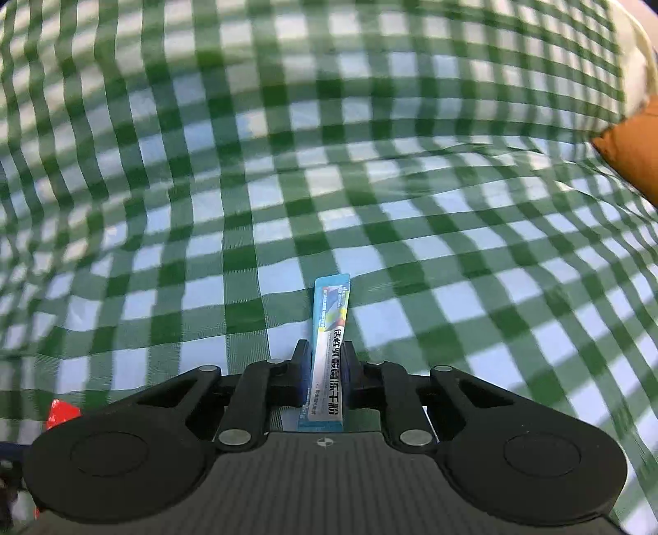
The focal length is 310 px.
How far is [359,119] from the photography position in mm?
325

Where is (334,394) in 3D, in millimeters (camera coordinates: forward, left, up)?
(121, -4, -48)

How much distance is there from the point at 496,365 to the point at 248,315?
0.540 ft

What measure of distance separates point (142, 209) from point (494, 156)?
429 millimetres

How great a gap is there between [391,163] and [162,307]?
26.6 centimetres

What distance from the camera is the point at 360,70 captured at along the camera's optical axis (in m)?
0.289

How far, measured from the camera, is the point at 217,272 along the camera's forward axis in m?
0.229

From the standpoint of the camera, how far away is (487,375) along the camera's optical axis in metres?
0.162

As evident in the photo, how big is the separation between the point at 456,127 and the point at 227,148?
28.8cm

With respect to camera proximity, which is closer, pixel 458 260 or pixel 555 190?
pixel 458 260

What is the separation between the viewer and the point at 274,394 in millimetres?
88

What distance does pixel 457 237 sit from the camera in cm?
24.9

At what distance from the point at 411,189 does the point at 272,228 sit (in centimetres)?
14.4

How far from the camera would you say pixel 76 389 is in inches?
6.07

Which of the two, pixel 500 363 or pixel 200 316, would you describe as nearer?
pixel 500 363

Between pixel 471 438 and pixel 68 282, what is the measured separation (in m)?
0.334

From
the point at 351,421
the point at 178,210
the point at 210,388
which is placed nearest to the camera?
the point at 210,388

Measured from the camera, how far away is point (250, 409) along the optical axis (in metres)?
0.067

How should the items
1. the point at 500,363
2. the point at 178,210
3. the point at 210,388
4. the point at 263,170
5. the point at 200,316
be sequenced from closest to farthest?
the point at 210,388
the point at 500,363
the point at 200,316
the point at 178,210
the point at 263,170

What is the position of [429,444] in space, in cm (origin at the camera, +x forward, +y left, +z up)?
(5.4, -2.1, -3.4)

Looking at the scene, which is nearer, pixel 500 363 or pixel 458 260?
pixel 500 363

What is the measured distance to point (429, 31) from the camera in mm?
273

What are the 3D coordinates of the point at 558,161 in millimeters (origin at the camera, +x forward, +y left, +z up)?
(337, -344, 171)
